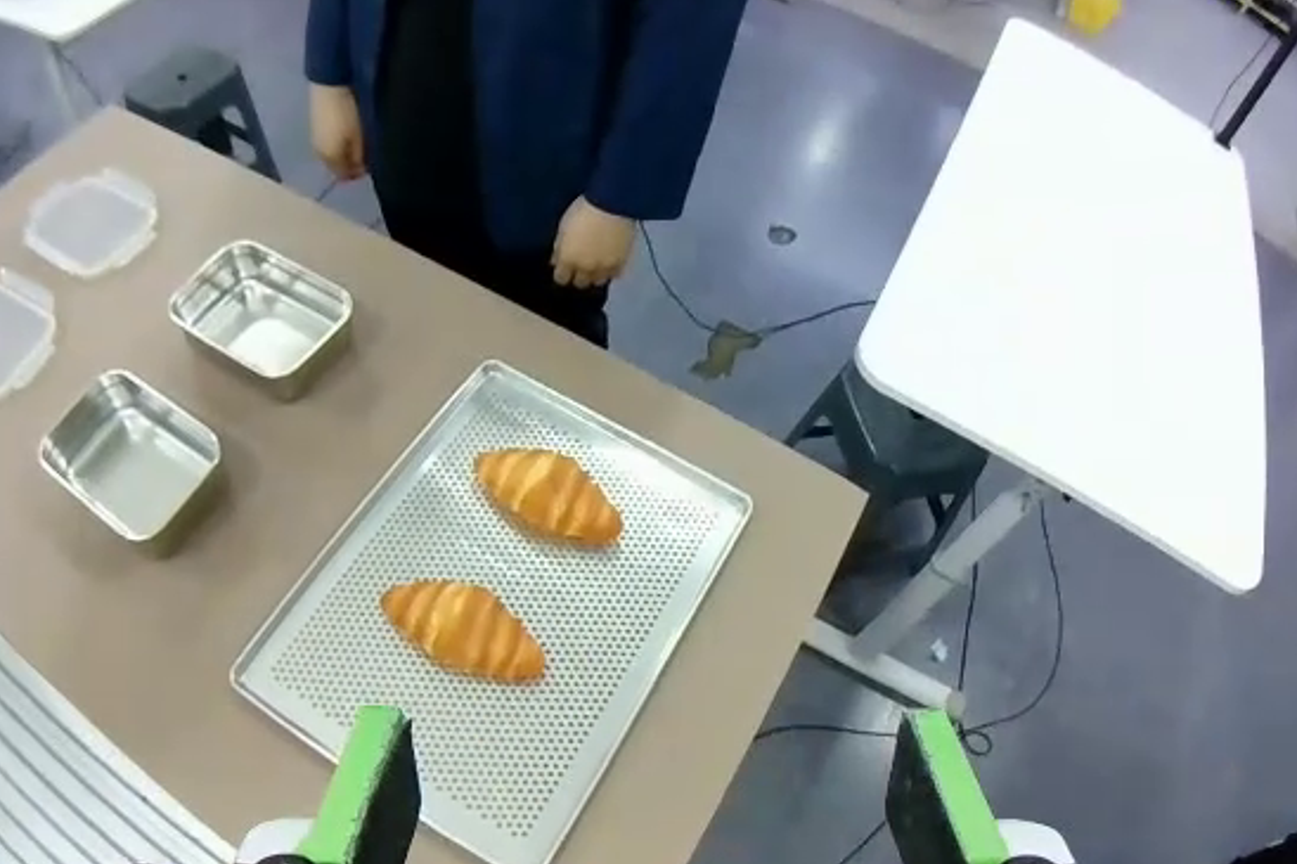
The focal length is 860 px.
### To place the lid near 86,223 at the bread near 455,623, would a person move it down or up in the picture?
Down

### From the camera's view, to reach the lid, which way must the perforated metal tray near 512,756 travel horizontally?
Left

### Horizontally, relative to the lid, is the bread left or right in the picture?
Right

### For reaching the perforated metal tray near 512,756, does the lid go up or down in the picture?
Down

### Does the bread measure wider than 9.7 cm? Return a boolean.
False

